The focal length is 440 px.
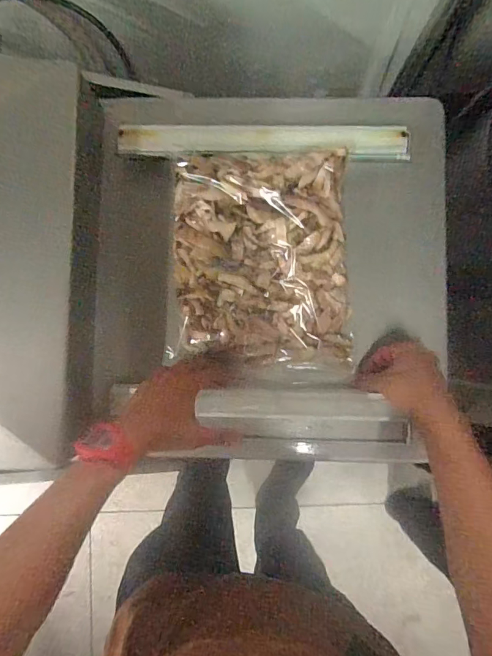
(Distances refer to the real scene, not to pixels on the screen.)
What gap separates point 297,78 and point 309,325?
29.81 inches

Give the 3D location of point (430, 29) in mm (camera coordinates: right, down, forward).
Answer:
(396, -640, 934)

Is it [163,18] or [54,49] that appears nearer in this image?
[54,49]

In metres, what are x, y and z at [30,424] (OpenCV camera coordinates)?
(-0.267, 0.120, 0.539)

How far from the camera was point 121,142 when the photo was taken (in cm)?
61.4

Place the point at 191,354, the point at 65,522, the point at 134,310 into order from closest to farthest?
1. the point at 65,522
2. the point at 191,354
3. the point at 134,310

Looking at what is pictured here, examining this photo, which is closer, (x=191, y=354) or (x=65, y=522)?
(x=65, y=522)

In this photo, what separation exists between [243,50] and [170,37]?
0.531 ft

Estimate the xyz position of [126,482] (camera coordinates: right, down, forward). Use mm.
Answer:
(-385, 500, 1411)

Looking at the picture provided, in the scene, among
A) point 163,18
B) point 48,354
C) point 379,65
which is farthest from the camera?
point 379,65

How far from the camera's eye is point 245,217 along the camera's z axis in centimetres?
59.9

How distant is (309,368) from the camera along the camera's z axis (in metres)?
0.627

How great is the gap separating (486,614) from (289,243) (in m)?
0.439

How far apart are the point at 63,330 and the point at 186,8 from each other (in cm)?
73.0

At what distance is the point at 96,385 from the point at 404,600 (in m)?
1.171

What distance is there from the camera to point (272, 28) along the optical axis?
95.9 centimetres

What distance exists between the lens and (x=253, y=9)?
91.5cm

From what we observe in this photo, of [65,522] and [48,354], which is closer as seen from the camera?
[65,522]

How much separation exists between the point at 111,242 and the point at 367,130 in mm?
409

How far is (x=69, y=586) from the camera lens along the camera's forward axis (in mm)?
1425

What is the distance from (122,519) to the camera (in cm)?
140.3

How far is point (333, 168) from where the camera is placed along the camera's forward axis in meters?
0.599

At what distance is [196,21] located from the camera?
2.941 ft
